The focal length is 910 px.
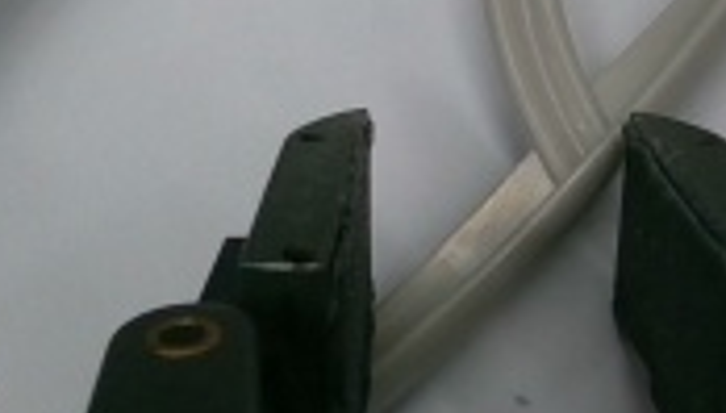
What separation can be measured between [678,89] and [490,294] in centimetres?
3.1

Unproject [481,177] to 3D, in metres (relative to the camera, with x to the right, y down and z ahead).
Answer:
(0.013, -0.003, 0.099)

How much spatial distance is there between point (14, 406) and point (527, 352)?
64 mm

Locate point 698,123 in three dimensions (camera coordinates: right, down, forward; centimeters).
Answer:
(3.8, -0.9, 10.0)

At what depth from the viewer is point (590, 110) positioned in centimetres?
9.5

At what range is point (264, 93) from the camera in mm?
128

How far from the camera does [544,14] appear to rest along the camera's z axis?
100 millimetres

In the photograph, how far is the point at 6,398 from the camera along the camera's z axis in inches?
4.71

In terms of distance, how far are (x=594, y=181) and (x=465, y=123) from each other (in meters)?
0.017

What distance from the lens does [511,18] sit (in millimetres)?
101

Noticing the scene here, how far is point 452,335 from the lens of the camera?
0.353 feet

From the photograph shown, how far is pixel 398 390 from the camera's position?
11.0cm

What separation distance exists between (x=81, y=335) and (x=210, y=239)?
0.066 ft

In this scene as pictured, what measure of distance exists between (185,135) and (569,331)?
6.0 centimetres

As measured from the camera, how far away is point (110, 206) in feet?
0.412

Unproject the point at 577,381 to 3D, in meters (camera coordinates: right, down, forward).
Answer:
(0.024, 0.019, 0.100)

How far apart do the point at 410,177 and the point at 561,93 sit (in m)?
0.020

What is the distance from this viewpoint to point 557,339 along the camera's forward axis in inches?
4.01
